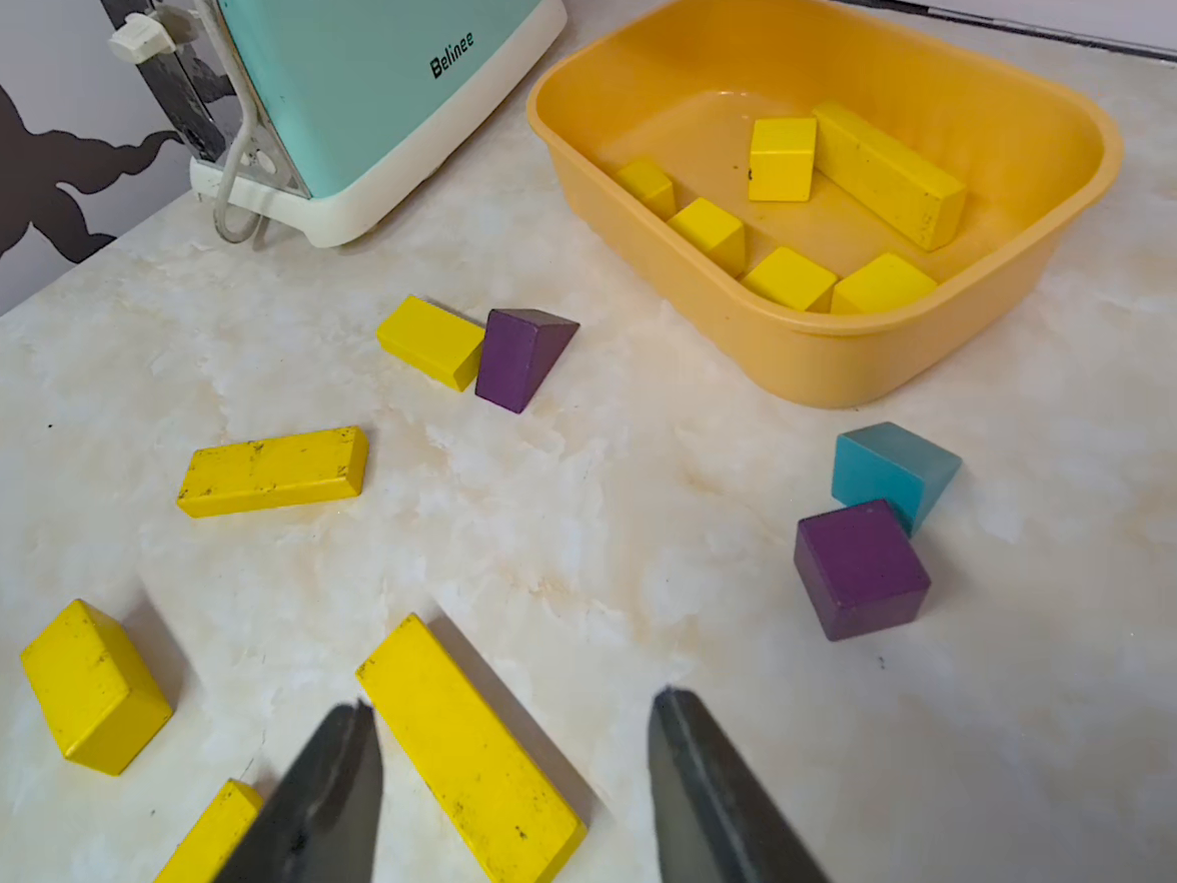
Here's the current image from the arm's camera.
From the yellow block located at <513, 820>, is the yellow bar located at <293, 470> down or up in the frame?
up

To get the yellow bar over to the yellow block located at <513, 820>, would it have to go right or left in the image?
right

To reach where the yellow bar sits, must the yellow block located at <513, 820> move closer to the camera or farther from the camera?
farther

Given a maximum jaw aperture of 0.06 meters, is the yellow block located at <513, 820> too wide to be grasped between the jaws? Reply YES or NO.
NO

